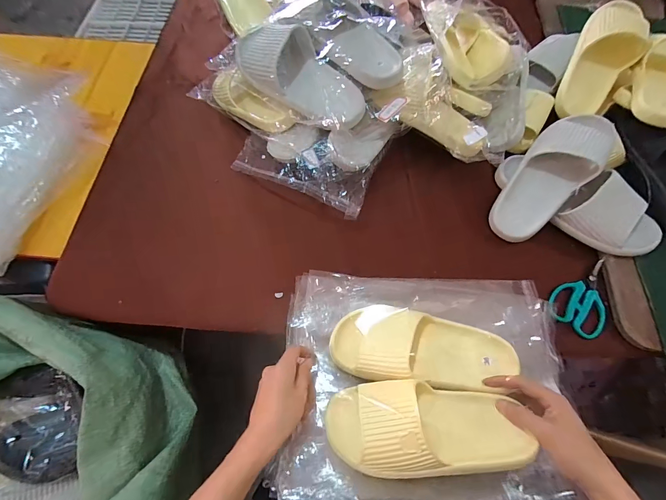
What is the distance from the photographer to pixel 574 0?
0.882 meters

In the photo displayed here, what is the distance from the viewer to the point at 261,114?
58.8cm

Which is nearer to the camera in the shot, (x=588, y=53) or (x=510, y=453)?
(x=510, y=453)

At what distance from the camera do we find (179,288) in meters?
0.528

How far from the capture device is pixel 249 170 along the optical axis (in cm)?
59.3

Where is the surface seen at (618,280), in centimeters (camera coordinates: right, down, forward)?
(48.3, 5.2, 54.7)

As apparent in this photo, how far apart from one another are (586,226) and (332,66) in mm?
517

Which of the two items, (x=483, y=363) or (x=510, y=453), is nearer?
(x=510, y=453)

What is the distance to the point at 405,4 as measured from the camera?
81.7cm

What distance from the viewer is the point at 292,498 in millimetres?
373

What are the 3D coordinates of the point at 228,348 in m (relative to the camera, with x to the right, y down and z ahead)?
(-0.226, 0.213, 0.700)

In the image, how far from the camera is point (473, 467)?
369mm

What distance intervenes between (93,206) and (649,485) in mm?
1291

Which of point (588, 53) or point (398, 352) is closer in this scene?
point (398, 352)

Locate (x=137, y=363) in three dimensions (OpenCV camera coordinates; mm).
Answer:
(-317, 183, 524)

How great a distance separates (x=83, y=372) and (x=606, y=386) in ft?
3.747

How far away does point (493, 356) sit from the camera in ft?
1.463

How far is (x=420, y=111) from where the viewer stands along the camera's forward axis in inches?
22.51

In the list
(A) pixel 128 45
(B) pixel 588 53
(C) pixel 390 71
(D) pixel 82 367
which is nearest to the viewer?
(D) pixel 82 367

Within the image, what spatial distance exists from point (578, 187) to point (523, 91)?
0.243m

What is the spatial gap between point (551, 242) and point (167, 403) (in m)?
0.738

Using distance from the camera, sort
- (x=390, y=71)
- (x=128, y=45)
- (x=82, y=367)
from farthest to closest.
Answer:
(x=128, y=45) → (x=390, y=71) → (x=82, y=367)

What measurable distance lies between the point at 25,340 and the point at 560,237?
2.849 feet
